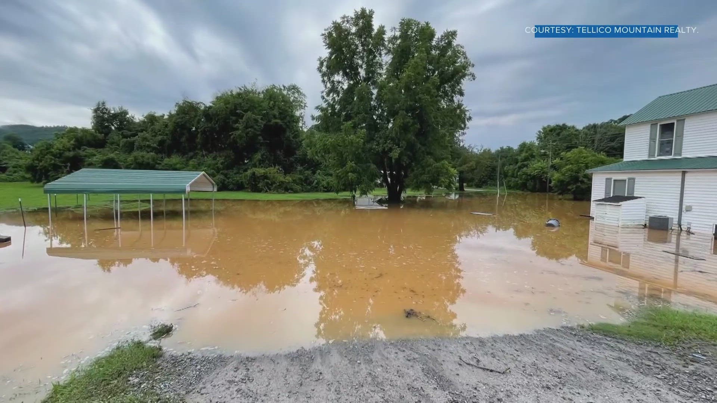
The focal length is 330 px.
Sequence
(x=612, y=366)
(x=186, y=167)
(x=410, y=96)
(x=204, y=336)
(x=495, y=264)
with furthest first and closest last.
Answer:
(x=186, y=167), (x=410, y=96), (x=495, y=264), (x=204, y=336), (x=612, y=366)

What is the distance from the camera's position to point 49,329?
175 inches

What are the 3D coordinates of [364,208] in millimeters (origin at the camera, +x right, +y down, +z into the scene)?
(355, 424, 20344)

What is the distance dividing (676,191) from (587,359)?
13382 mm

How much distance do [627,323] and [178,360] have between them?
5.77m

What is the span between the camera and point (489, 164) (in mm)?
44938

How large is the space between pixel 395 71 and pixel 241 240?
1491 centimetres

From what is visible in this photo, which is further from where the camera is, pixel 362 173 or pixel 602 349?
pixel 362 173

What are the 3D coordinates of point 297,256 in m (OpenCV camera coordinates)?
(-1.65, 1.50, 8.94)

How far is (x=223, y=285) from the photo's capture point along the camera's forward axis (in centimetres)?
646

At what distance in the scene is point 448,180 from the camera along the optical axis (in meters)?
19.8

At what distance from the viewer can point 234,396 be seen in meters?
3.02

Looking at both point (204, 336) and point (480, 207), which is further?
point (480, 207)

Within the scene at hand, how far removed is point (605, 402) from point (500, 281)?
3.82m

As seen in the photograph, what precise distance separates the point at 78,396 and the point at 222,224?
1144cm

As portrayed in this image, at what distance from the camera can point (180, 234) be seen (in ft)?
38.8

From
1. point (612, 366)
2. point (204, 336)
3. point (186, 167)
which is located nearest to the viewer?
point (612, 366)

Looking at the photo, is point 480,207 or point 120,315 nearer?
point 120,315

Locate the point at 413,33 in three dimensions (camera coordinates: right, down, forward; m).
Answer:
(3.42, -10.51, 20.70)

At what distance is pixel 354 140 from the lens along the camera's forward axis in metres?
18.6

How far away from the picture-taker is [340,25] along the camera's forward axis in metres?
21.1

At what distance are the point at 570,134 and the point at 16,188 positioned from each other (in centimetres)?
5586

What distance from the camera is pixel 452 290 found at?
618 centimetres
